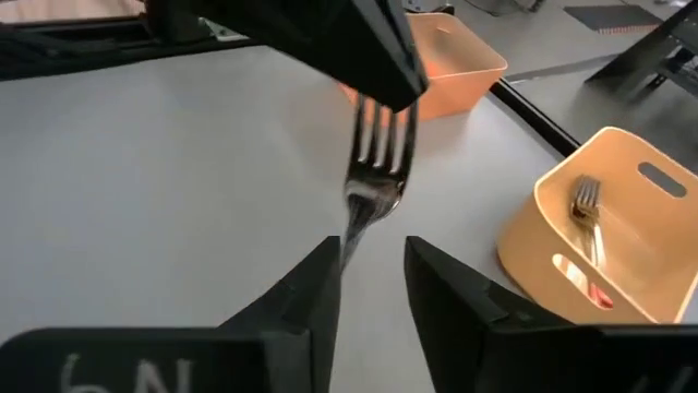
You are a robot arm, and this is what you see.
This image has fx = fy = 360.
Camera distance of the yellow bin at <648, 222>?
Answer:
around 14.4 inches
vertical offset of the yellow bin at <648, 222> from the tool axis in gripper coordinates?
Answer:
down by 3.9 inches
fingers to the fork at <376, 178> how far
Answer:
around 1.2 inches
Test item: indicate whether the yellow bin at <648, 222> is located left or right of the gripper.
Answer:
right
